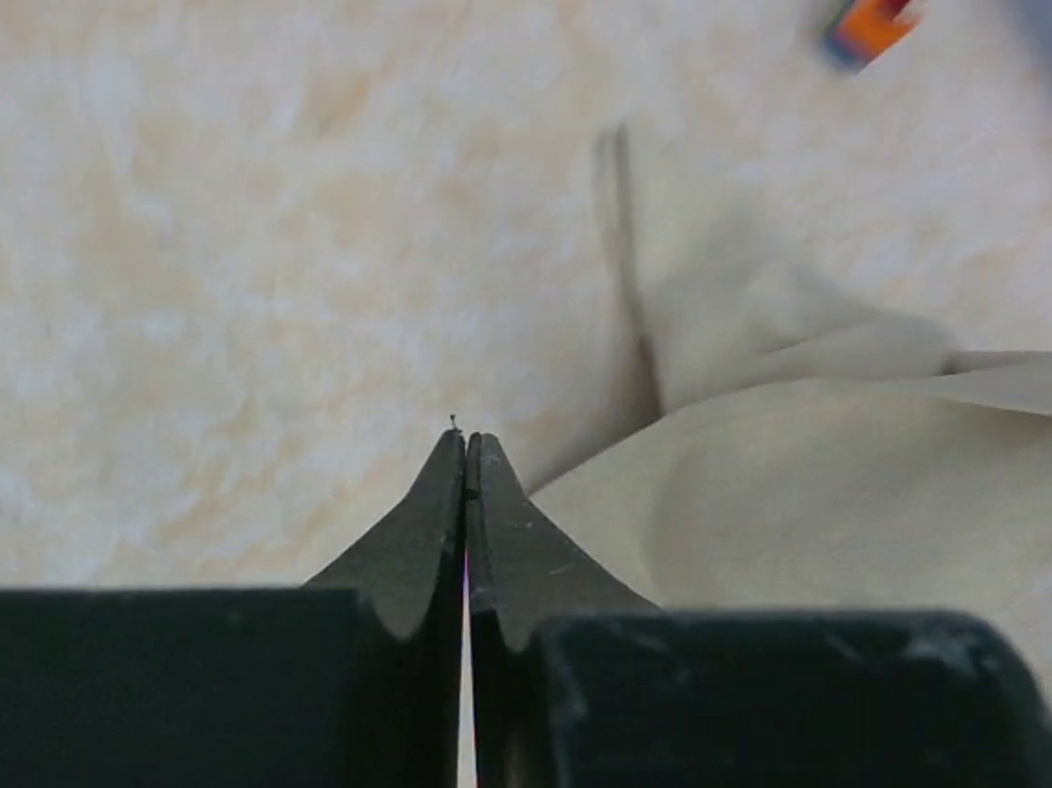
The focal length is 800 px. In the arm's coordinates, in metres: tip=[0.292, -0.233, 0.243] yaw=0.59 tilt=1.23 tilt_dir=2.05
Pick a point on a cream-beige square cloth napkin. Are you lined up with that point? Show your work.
Cream-beige square cloth napkin: pixel (866, 469)
Going straight down, the gripper lands at: (317, 560)
Offset right in the image ≈ 0.192 m
Offset up in the image ≈ 0.028 m
Image right, in the arm's axes = (cos(yaw), sin(yaw)) = (cos(0.59), sin(0.59)) = (0.831, 0.556)
Image up, in the arm's axes = (-sin(yaw), cos(yaw)) = (-0.556, 0.831)
Move = offset right × image right + offset up × image up = 0.192 × (0.831, 0.556) + 0.028 × (-0.556, 0.831) = (0.144, 0.130) m
Target = tip + move = (0.292, -0.233) + (0.144, 0.130) = (0.436, -0.103) m
Length of the move = √(0.144² + 0.130²) = 0.194 m
Lined up (within 0.02 m)? 0.194 ≥ 0.02, so no
